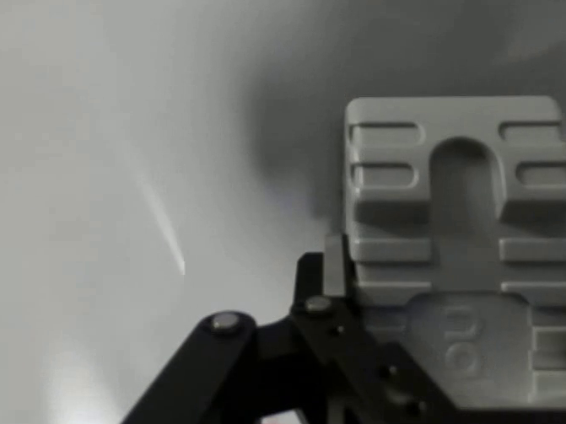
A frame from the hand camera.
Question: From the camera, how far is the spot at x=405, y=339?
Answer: About 14.2 centimetres.

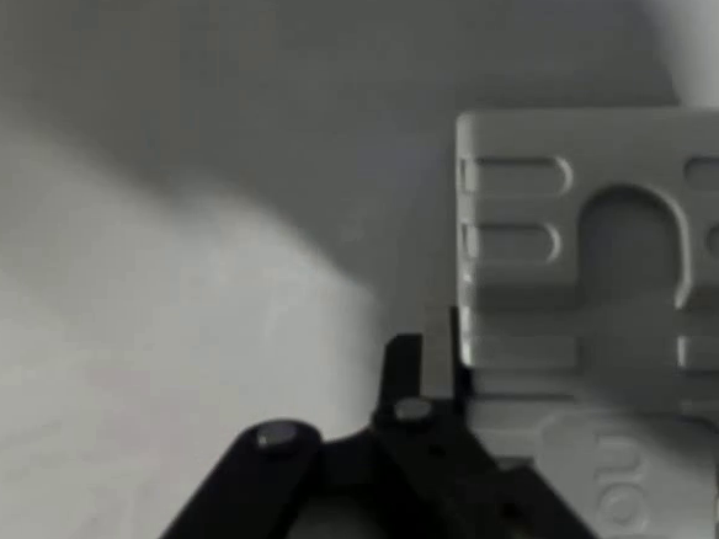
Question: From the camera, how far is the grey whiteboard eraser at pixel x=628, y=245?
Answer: About 14.4 centimetres.

